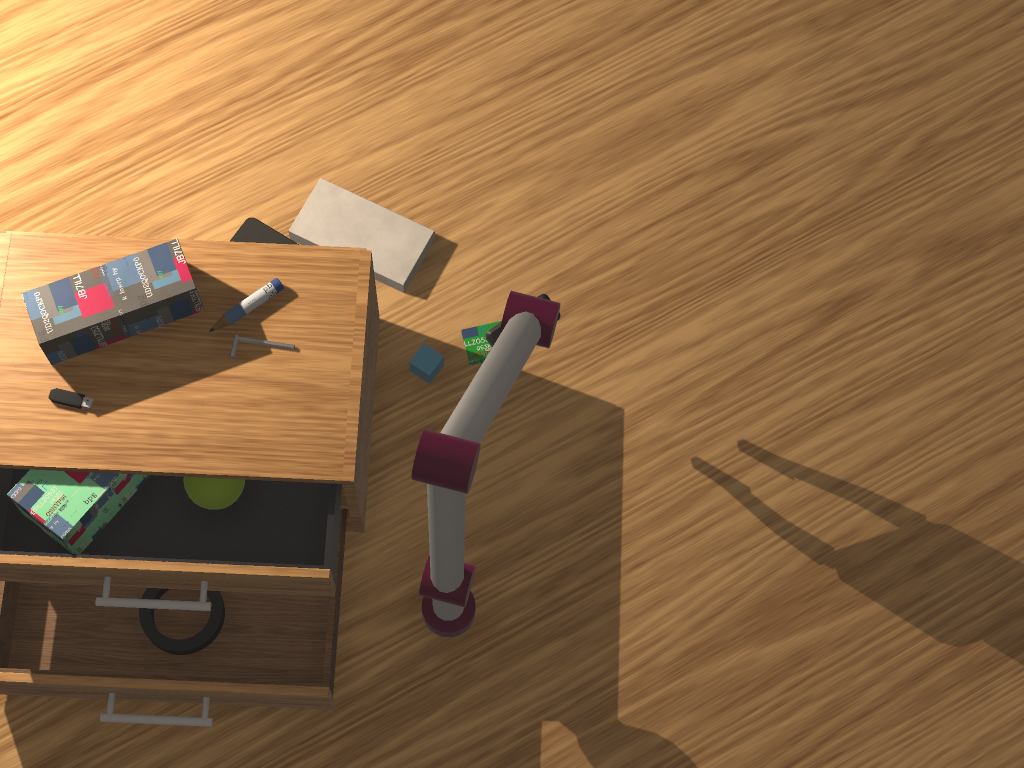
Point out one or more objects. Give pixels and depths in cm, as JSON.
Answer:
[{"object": "plug", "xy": [70, 398], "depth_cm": 217.5}]

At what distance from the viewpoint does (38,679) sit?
7.170 feet

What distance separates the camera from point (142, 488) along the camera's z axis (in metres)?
2.253

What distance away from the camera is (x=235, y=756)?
2260mm

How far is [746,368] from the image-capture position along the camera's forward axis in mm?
2459

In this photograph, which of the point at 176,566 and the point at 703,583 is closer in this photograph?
the point at 176,566

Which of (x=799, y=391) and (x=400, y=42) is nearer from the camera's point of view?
(x=799, y=391)

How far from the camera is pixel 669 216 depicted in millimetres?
2537

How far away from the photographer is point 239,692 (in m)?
2.186

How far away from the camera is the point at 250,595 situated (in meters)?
2.315

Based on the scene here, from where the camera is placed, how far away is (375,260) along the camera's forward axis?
247.2 cm

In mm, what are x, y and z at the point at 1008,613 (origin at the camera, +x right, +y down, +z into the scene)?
(648, 300, 2346)

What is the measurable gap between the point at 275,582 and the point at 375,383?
38.3cm

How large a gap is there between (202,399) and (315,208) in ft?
1.376

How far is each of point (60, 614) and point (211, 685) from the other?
0.251 m

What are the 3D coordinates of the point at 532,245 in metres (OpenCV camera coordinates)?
(0.029, -0.194, 2.516)

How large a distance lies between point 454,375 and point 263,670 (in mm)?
473

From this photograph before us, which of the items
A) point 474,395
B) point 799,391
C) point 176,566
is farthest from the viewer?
point 799,391
